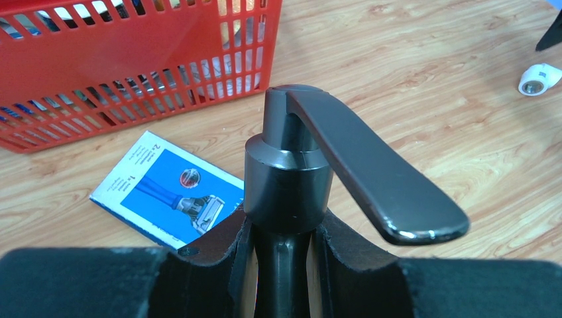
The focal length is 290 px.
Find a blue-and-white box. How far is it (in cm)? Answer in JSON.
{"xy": [170, 195], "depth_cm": 36.1}
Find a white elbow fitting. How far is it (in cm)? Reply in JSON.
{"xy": [541, 76], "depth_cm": 45.6}
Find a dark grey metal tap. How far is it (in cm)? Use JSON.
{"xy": [317, 140], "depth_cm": 6.9}
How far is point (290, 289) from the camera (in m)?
0.103
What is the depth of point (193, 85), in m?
0.391
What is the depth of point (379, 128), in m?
0.450
